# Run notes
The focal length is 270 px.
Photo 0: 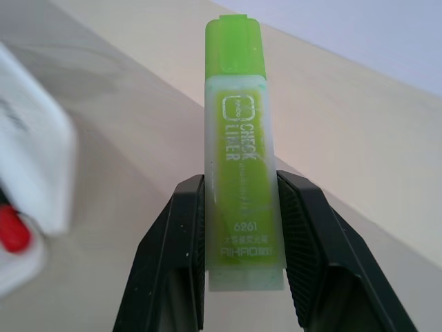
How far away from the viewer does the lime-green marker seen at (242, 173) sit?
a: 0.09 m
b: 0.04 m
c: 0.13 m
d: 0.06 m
a
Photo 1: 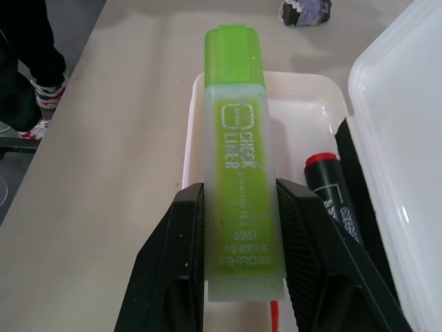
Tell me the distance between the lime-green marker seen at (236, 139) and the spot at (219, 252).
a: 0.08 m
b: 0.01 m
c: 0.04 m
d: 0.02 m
c
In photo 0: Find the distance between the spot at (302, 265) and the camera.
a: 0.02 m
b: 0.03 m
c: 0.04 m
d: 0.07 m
d
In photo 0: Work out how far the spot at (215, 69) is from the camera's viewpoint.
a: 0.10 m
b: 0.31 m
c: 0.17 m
a
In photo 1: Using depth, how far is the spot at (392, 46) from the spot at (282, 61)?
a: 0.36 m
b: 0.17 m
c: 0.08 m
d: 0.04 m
c
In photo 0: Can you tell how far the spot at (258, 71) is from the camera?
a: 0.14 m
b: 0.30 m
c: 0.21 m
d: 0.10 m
d
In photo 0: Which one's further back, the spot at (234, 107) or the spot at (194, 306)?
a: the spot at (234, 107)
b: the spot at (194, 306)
a
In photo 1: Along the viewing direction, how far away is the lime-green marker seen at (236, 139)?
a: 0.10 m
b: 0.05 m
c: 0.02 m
a
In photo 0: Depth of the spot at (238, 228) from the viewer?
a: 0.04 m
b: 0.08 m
b
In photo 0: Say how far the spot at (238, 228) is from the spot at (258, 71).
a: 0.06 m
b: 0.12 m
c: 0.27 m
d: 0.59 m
a
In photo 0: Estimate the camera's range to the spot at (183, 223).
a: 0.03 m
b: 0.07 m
b
